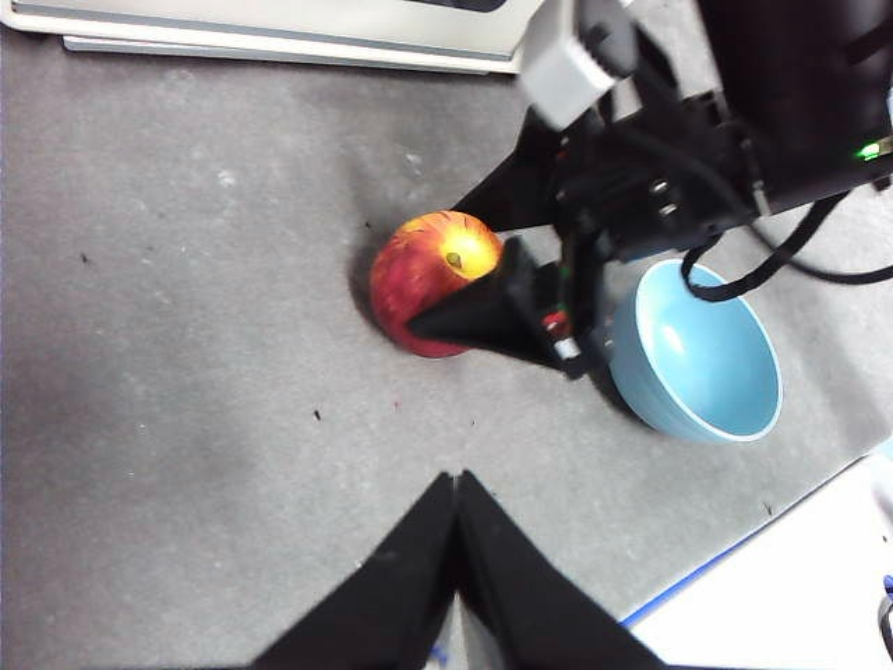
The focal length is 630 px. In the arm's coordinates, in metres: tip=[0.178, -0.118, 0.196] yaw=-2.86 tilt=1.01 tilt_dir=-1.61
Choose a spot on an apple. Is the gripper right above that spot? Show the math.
Apple: pixel (438, 251)
Going straight down, the gripper lands at: (260, 626)
Error right in the image ≈ 0.045 m
Error up in the image ≈ 0.162 m
Image right, in the arm's axes = (cos(yaw), sin(yaw)) = (cos(-2.86), sin(-2.86)) = (-0.961, -0.278)
Image up, in the arm's axes = (-sin(yaw), cos(yaw)) = (0.278, -0.961)
Move = error right × image right + error up × image up = 0.045 × (-0.961, -0.278) + 0.162 × (0.278, -0.961) = (0.002, -0.168) m
Target = tip + move = (0.178, -0.118) + (0.002, -0.168) = (0.180, -0.286) m
Length of the move = √(0.002² + (-0.168)²) = 0.168 m
Lined up (within 0.02 m)? 0.168 ≥ 0.02, so no
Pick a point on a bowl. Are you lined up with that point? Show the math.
Bowl: pixel (695, 370)
Going straight down, the gripper lands at: (260, 626)
Error right in the image ≈ 0.273 m
Error up in the image ≈ 0.182 m
Image right, in the arm's axes = (cos(yaw), sin(yaw)) = (cos(-2.86), sin(-2.86)) = (-0.961, -0.278)
Image up, in the arm's axes = (-sin(yaw), cos(yaw)) = (0.278, -0.961)
Move = error right × image right + error up × image up = 0.273 × (-0.961, -0.278) + 0.182 × (0.278, -0.961) = (-0.212, -0.251) m
Target = tip + move = (0.178, -0.118) + (-0.212, -0.251) = (-0.034, -0.369) m
Length of the move = √((-0.212)² + (-0.251)²) = 0.329 m
Lined up (within 0.02 m)? 0.329 ≥ 0.02, so no
